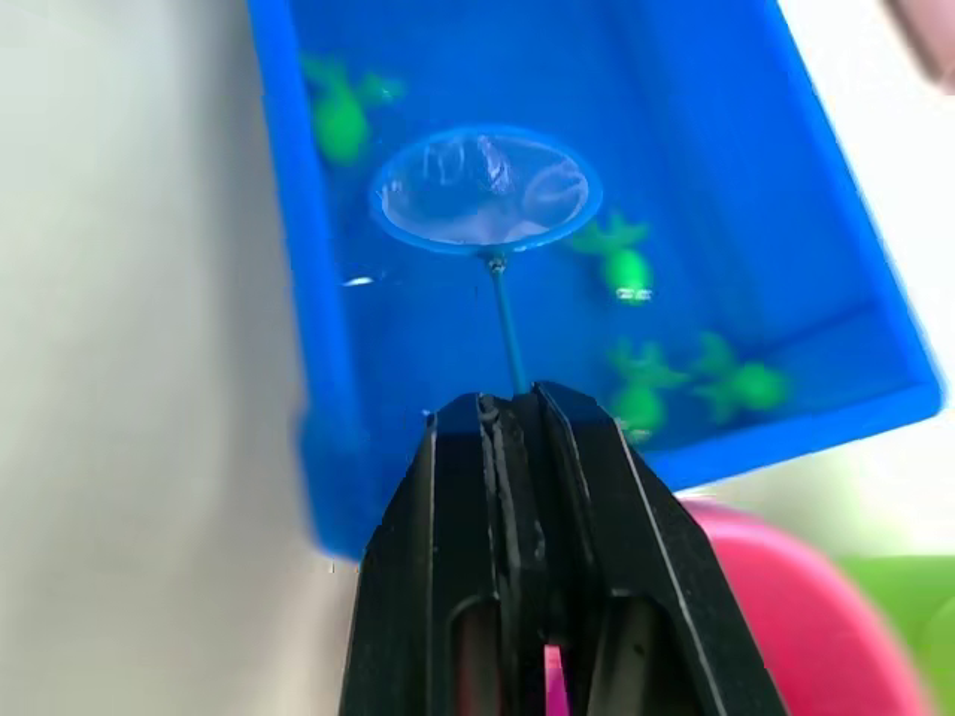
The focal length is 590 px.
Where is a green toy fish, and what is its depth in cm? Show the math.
Location: (751, 387)
Edge pixels: (696, 366), (767, 410)
Apparent size = √((767 − 696)² + (410 − 366)²) = 84 px
Actual size ≈ 3.2 cm
Distance from the camera = focal length × actual size ÷ apparent size = 590 × 3.2 ÷ 84 = 22.5 cm
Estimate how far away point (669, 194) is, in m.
0.251
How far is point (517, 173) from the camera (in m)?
0.195
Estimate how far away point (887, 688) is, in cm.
14.8
